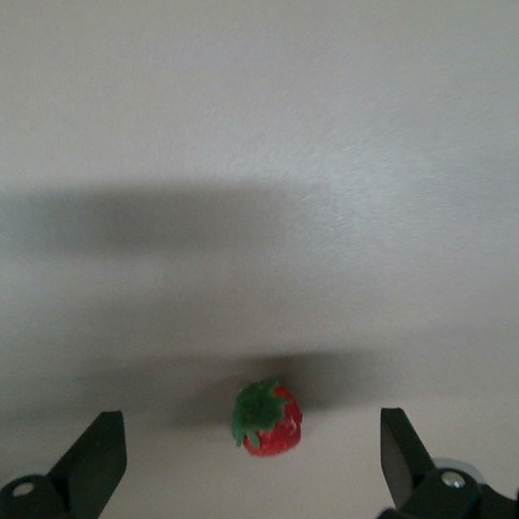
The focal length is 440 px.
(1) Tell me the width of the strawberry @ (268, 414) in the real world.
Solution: About 1.2 in
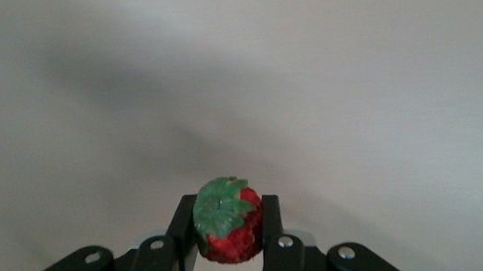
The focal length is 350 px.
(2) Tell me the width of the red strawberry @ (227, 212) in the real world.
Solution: About 1.0 in
